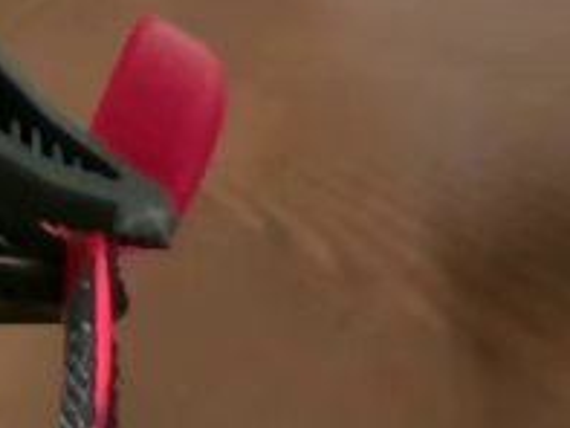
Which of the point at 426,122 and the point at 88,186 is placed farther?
the point at 426,122

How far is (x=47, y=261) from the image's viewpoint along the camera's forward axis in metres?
0.207

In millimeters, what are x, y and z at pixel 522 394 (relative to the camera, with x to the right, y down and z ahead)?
(91, 70, 356)

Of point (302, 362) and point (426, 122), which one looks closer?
point (302, 362)

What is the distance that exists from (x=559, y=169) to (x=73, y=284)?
294 mm

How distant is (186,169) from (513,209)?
22.9cm

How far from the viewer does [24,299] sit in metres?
0.194

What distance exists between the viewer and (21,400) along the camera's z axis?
484 millimetres

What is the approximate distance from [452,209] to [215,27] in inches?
11.63

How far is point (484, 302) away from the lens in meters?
0.396

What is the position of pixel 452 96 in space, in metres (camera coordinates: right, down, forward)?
(0.089, -0.061, 0.504)

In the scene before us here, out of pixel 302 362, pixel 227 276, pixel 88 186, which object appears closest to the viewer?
pixel 88 186

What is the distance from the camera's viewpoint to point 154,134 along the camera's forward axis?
9.26 inches

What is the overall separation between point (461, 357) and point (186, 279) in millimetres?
170

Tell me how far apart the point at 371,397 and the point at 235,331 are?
0.090 metres

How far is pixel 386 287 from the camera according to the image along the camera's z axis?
0.428 m

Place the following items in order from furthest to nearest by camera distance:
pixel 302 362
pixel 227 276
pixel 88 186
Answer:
pixel 227 276, pixel 302 362, pixel 88 186

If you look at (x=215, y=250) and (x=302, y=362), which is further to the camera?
(x=215, y=250)

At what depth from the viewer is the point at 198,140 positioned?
0.238m

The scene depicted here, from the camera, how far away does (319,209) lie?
0.487 meters

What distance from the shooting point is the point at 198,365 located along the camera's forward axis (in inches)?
17.52

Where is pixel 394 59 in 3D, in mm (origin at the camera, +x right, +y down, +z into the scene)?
(64, -89, 554)

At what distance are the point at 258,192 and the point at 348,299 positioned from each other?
4.33 inches
